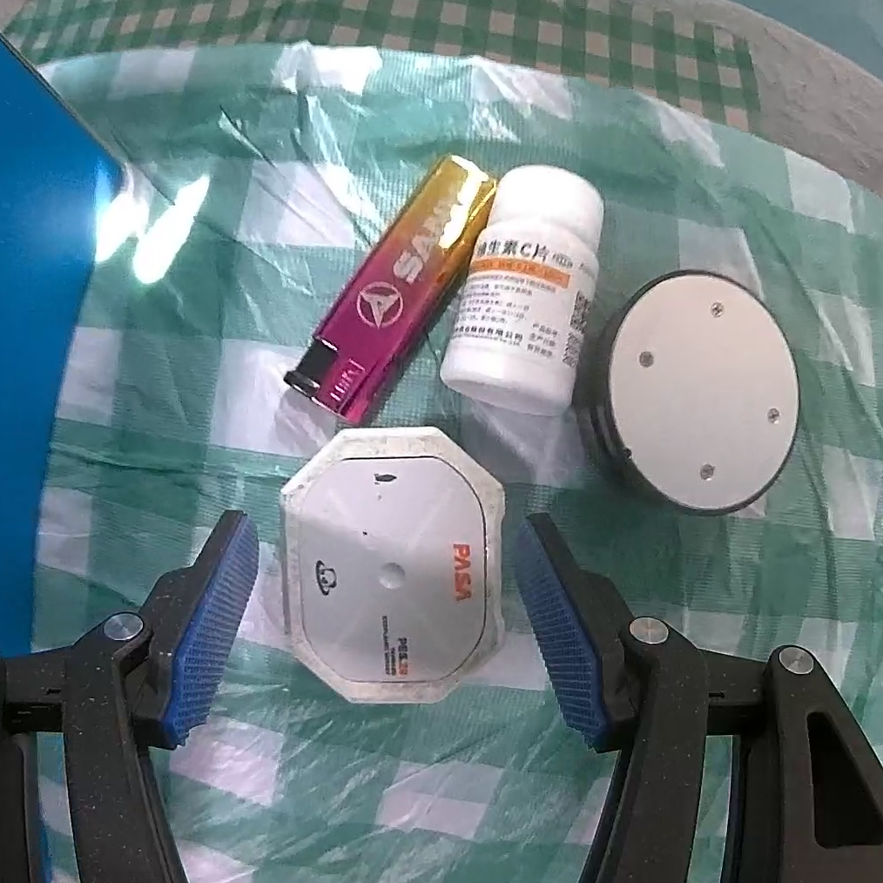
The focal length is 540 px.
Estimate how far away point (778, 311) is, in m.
0.14
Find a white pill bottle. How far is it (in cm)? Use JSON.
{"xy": [529, 287], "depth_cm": 11.2}
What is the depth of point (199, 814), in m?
0.13
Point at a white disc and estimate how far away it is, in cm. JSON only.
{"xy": [703, 378], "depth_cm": 11.0}
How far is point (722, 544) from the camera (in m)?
0.13
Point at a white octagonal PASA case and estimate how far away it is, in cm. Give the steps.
Location: (394, 523)
Edges: (283, 565), (500, 565)
Size in the image = 500 - 283 = 217 px
Actual size ≈ 5.0 cm
Distance = focal length × actual size / size in the image = 540 × 5.0 / 217 = 12.4 cm
